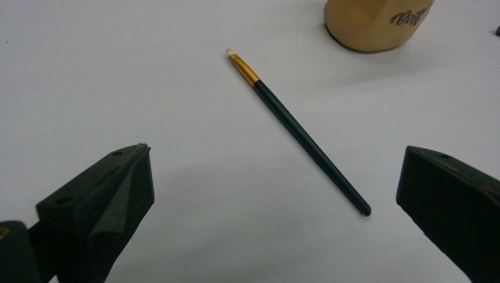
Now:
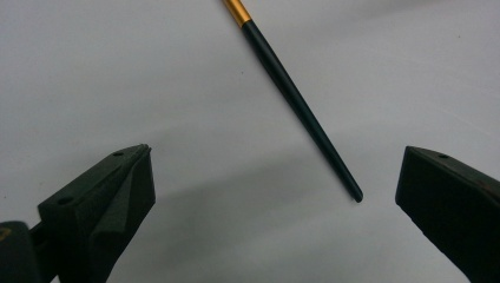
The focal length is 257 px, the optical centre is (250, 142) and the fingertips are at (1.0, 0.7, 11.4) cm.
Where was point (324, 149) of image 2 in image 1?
[330, 172]
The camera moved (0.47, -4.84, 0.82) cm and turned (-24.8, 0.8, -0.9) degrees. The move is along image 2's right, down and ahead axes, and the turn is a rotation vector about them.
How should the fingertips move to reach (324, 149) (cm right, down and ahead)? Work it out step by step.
In image 1: (330, 172)
Lens distortion: small
Without the rotation = (330, 172) rotated by (24.8, -0.8, 0.9) degrees = (330, 59)
Parallax in y = 59 - 149 = -90 px
Pixels from centre = 59 - 142 = -83 px
Depth = (focal length × move down - pixels from centre × move ahead) / parallax = (257 × (-4.84) - (-83) × 0.82) / (-90) = (-1243.88 - (-68.06)) / (-90) = -1175.82 / (-90) = 13.1 cm
Right of the camera = (x - centre x) × depth / focal length = (324 - 250) × 13.1 / 257 = 3.8 cm
Down from the camera = (y - centre y) × depth / focal length = (149 - 142) × 13.1 / 257 = 0.4 cm
Offset = (right, down, depth) - fingertips = (3.8, 0.4, 13.1) - (1.0, 0.7, 11.4) = (2.8, -0.3, 1.7) cm
Would closing now pinch that exact spot? no
